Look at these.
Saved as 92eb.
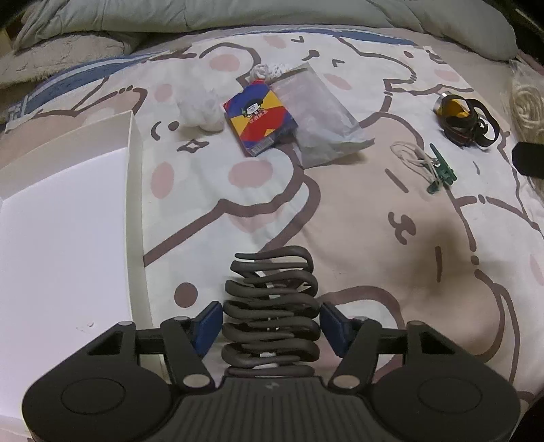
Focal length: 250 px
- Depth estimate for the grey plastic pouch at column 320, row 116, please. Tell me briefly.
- The camera is 0.247 metres from the grey plastic pouch at column 320, row 116.
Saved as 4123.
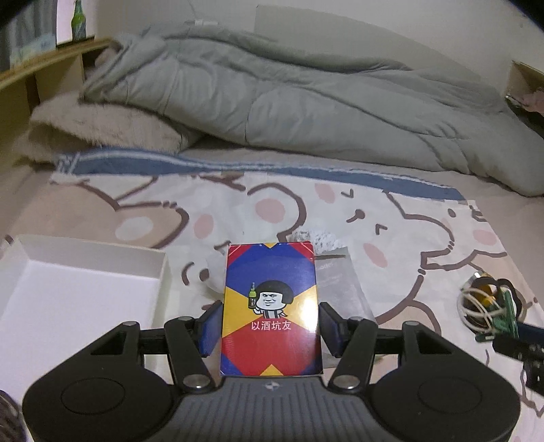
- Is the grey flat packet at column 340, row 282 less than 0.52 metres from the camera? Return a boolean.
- True
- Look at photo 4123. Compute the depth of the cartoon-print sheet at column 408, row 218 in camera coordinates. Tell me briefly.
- Approximately 0.417 metres.
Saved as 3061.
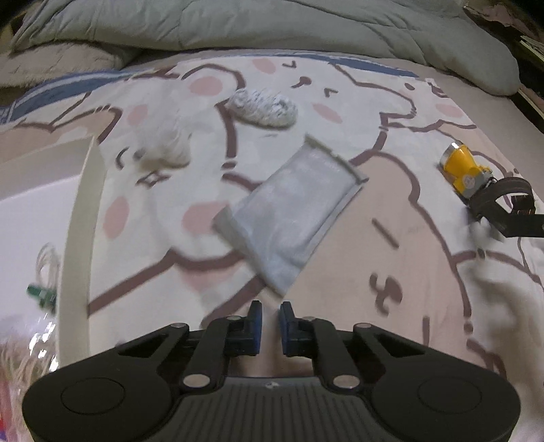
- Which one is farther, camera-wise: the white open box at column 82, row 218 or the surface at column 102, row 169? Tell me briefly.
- The farther one is the surface at column 102, row 169.
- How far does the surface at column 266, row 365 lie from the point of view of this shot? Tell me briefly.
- It's about 0.158 metres away.
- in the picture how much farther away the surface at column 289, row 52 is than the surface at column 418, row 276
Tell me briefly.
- 0.225 metres more distance.
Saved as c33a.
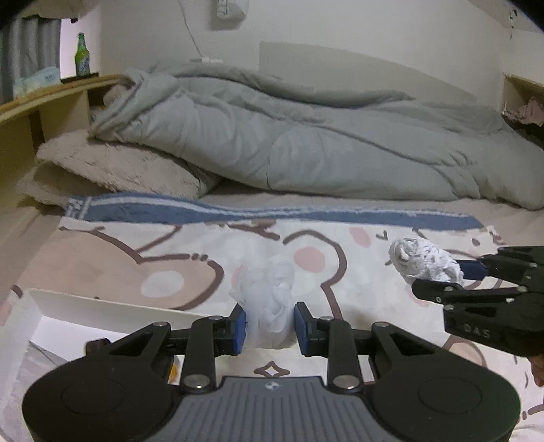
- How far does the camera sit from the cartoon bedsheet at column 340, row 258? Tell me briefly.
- 0.375 metres, roughly.
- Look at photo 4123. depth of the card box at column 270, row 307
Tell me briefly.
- Around 0.150 metres.
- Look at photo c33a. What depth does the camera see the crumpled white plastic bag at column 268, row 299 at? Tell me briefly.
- Around 0.140 metres.
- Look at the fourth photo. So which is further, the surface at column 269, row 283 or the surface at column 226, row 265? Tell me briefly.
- My answer is the surface at column 226, row 265.
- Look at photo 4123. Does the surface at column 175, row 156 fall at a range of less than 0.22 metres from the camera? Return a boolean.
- False
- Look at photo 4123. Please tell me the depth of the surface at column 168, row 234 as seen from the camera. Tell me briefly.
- 0.355 metres.
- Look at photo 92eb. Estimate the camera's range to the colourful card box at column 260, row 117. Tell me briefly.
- The depth is 0.249 metres.
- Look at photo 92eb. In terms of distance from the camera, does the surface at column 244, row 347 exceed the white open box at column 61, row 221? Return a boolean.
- False
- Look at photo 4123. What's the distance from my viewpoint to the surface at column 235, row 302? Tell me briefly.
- Around 0.153 metres.
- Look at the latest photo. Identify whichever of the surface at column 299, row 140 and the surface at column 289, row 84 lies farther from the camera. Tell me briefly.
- That's the surface at column 289, row 84.
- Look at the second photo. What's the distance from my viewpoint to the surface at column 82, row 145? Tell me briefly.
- It's roughly 0.412 metres from the lens.
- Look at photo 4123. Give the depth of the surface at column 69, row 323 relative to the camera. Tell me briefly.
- Approximately 0.232 metres.
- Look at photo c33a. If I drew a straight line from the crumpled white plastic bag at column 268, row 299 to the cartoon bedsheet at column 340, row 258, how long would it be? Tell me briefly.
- 0.258 metres or so.
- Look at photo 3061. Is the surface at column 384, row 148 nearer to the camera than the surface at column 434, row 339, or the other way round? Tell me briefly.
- the surface at column 434, row 339
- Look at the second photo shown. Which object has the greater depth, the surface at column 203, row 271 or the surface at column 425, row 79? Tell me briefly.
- The farther one is the surface at column 425, row 79.
